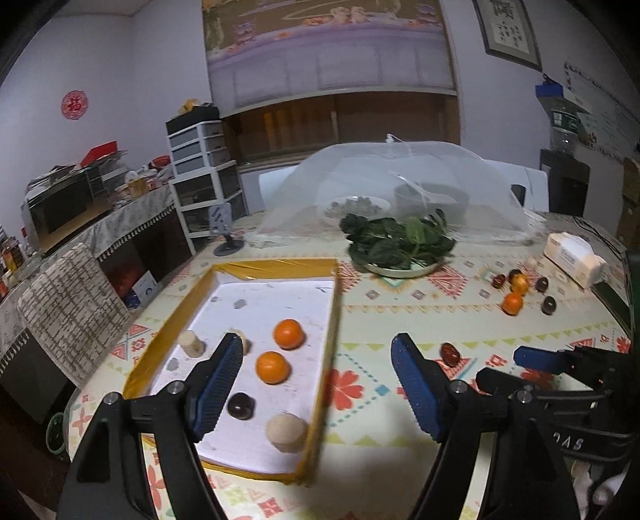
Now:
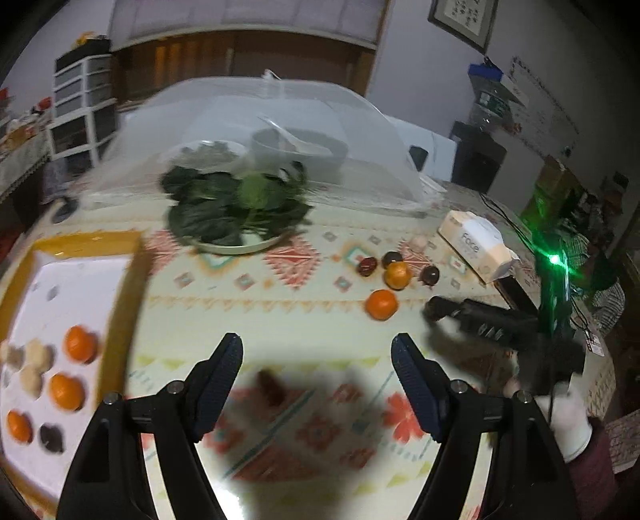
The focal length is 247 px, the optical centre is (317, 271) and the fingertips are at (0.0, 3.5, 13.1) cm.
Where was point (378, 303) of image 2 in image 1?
[510, 300]
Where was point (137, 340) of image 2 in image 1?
[341, 333]
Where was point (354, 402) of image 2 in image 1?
[503, 365]
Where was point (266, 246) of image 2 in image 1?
[428, 271]
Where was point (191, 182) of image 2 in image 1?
[366, 226]
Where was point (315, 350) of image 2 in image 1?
[474, 334]
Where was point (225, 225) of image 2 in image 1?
[400, 255]
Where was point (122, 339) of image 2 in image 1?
[332, 332]
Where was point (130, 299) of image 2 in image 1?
[336, 306]
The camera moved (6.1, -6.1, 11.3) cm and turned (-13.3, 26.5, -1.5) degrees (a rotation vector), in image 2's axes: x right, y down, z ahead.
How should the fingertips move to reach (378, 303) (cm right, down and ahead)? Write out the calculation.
Same point in image 1: (510, 300)
Lens distortion: too large to triangulate
Depth by eye ≈ 24.8 cm
Right of the camera = (x - centre x) · depth / focal length = (378 - 317) · 24.8 / 247 = 6.1 cm
Down from the camera = (y - centre y) · depth / focal length = (303 - 271) · 24.8 / 247 = 3.2 cm
From the fingertips = (right, down, depth) - fingertips = (6.1, 3.2, 24.8) - (0.0, 3.5, 13.1) = (6.1, -0.3, 11.7) cm
Between the fingers? no
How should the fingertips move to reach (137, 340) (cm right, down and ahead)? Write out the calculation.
Same point in image 1: (341, 333)
Lens distortion: too large to triangulate
Depth by eye ≈ 18.6 cm
Right of the camera ≈ -17.6 cm
Down from the camera ≈ 6.7 cm
From the fingertips = (right, down, depth) - fingertips = (-17.6, 6.7, 18.6) - (0.0, 3.5, 13.1) = (-17.6, 3.2, 5.5) cm
Between the fingers? no
